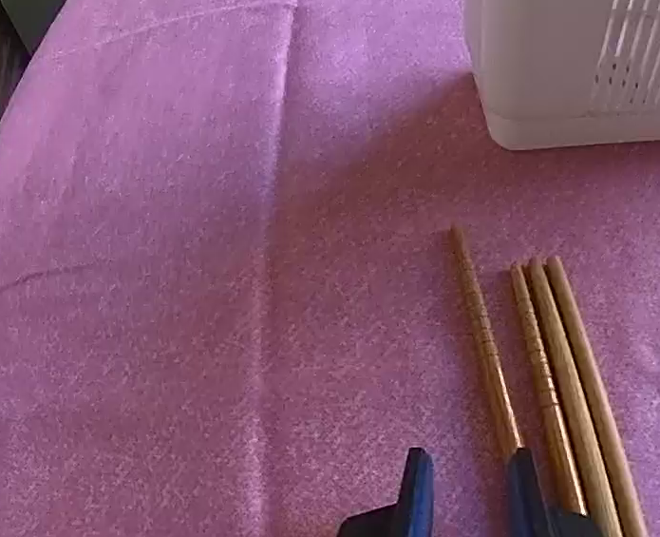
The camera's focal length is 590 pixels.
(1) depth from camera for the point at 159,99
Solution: Roughly 23cm.
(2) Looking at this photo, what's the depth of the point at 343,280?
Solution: The camera is 17cm from the point at 343,280.
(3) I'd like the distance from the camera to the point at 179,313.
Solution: I'd say 17cm.
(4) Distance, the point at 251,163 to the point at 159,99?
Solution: approx 7cm
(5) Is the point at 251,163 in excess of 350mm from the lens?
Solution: No.
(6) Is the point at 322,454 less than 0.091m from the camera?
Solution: No.
